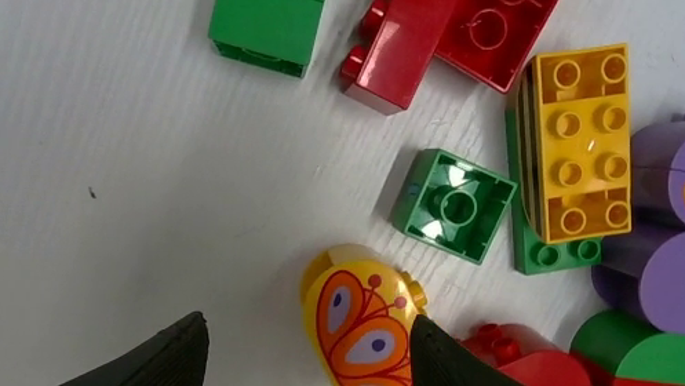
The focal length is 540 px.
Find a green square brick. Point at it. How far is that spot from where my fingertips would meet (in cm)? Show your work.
Where the fingertips would meet: at (305, 327), depth ≈ 14.9 cm
Green square brick: at (452, 204), depth ≈ 19.7 cm
Forward = object depth - fingertip depth = 19.7 - 14.9 = 4.8 cm
Right of the fingertips ≈ 5.2 cm
Down from the fingertips ≈ -3.9 cm
Straight-line distance = √(forward² + right² + down²) = √(4.8² + 5.2² + (-3.9)²) = 8.1 cm
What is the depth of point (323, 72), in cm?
19.6
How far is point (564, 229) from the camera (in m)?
0.182
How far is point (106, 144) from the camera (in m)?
0.195
